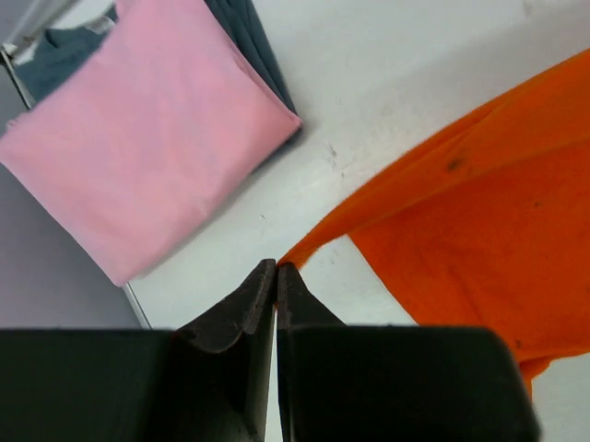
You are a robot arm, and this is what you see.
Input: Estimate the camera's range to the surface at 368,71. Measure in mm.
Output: 322 millimetres
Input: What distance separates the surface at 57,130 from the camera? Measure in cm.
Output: 35.8 centimetres
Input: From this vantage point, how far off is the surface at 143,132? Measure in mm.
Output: 342 millimetres
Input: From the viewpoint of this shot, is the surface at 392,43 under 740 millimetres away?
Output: yes
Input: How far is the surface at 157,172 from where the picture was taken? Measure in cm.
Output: 34.3 centimetres
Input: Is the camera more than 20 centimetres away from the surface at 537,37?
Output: yes
